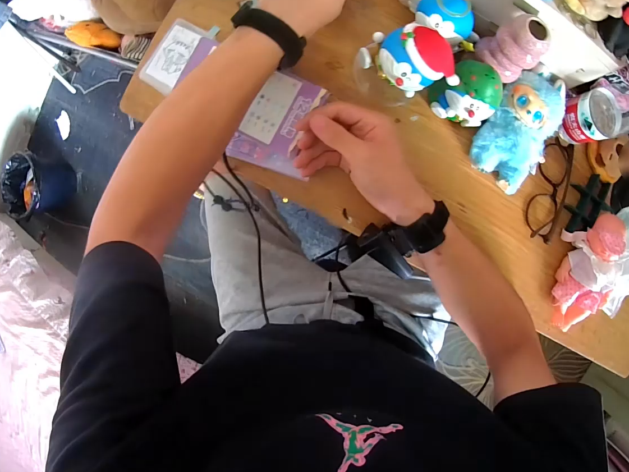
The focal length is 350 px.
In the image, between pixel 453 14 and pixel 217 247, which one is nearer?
pixel 453 14

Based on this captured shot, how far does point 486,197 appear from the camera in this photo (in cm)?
39.9

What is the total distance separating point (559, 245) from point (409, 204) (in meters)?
0.258

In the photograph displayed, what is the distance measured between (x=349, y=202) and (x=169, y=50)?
318 mm

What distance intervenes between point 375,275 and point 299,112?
1.110 feet

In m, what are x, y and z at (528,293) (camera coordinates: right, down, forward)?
(0.300, 0.086, 0.414)

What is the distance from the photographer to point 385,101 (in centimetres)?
39.1

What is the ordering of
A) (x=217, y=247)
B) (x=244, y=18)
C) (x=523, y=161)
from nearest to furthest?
(x=244, y=18), (x=523, y=161), (x=217, y=247)

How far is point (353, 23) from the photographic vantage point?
38.0 cm

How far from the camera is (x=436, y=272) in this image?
36.8 centimetres

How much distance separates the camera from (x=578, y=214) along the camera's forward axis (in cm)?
37.8

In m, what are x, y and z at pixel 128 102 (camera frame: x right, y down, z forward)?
(-0.265, -0.185, 0.413)

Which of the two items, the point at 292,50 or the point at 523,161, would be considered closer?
the point at 292,50

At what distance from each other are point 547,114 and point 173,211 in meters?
0.409

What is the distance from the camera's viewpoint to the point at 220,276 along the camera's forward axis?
614 mm

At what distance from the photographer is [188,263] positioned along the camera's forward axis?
1.243 meters

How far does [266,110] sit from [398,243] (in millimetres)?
206

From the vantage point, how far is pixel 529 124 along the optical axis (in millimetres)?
332

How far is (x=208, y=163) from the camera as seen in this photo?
0.953 feet

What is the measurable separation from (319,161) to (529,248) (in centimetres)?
30.6

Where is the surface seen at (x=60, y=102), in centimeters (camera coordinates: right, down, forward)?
(-107.4, -54.2, 109.1)

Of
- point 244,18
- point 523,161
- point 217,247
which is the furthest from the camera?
point 217,247
